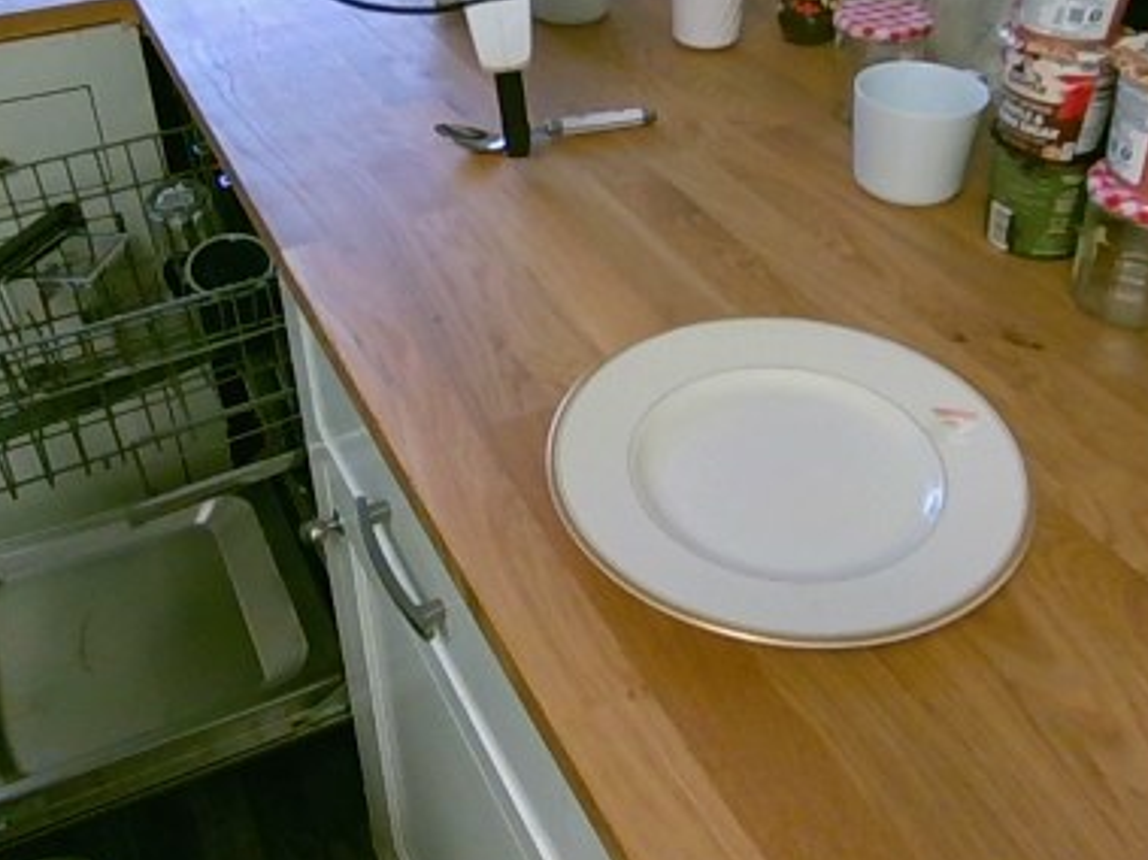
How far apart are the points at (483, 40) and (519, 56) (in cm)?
2.8
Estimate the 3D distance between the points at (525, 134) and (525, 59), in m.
0.098
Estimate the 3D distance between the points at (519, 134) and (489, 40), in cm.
11.3
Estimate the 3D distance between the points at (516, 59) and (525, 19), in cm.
2.9
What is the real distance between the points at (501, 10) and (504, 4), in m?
0.005
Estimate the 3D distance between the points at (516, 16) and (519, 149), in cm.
14.1
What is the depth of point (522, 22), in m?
0.812
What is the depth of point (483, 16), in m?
0.808
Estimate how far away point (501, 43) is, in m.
0.818
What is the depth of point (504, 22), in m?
0.811
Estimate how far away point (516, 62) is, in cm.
82.7
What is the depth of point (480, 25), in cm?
81.0
